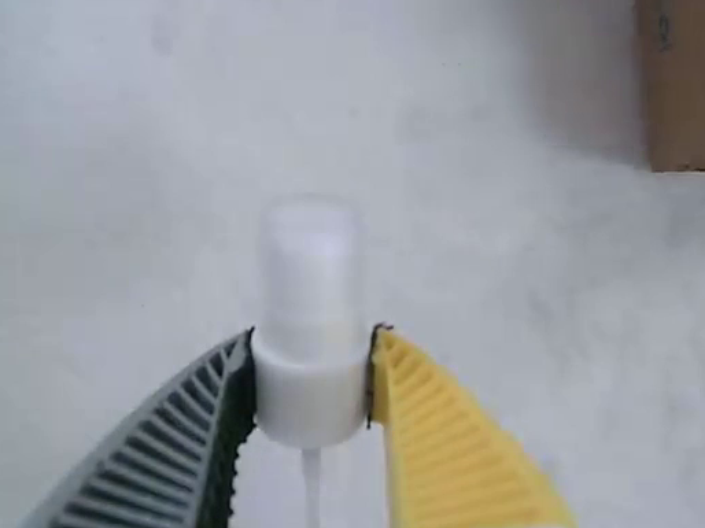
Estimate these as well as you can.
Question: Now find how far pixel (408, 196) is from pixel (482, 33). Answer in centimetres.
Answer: approx. 6.2 cm

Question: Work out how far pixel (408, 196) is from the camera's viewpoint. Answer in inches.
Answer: approx. 8.9 in

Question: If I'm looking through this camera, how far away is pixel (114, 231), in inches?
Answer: approx. 9.3 in

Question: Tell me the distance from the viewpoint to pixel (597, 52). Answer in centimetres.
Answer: approx. 21.4 cm

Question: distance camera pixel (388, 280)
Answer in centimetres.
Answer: approx. 22.9 cm

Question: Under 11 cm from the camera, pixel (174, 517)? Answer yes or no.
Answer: yes

